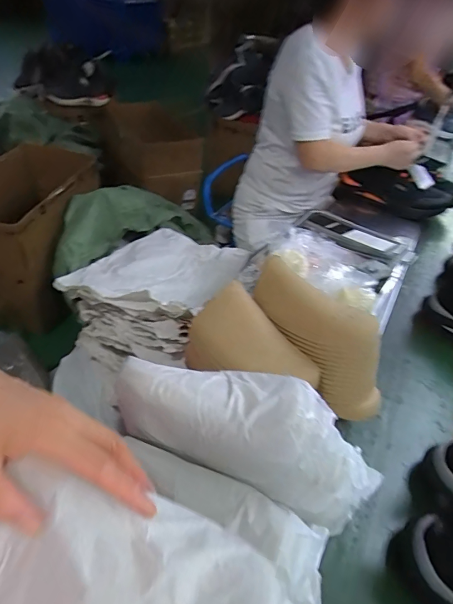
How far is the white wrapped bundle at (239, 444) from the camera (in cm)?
39.8
